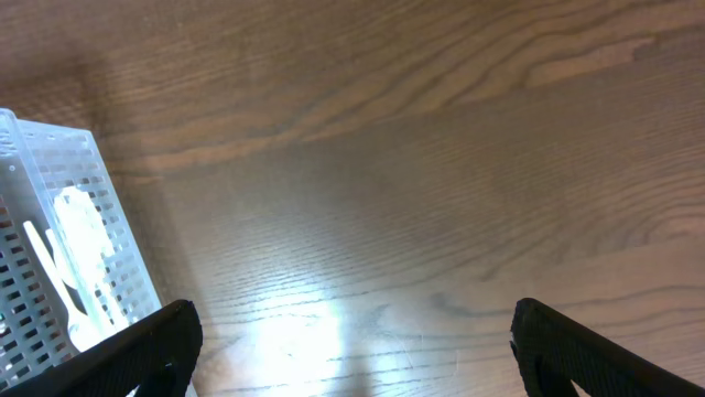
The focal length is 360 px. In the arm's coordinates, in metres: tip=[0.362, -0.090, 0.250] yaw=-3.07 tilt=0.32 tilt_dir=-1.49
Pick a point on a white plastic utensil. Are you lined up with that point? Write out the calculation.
White plastic utensil: at (84, 335)
Going straight down, the gripper lands at: (351, 203)
Error right in the image ~ -0.277 m
Error up in the image ~ -0.140 m
Image right, in the arm's axes = (cos(yaw), sin(yaw)) = (cos(-3.07), sin(-3.07)) = (-0.997, -0.072)
Image up, in the arm's axes = (-sin(yaw), cos(yaw)) = (0.072, -0.997)
Move = error right * image right + error up * image up = -0.277 * (-0.997, -0.072) + (-0.140) * (0.072, -0.997) = (0.266, 0.160) m
Target = tip + move = (0.362, -0.090) + (0.266, 0.160) = (0.628, 0.070) m
Length of the move = sqrt(0.266**2 + 0.160**2) = 0.310 m
Lined up (within 0.02 m)? 0.310 >= 0.02, so no
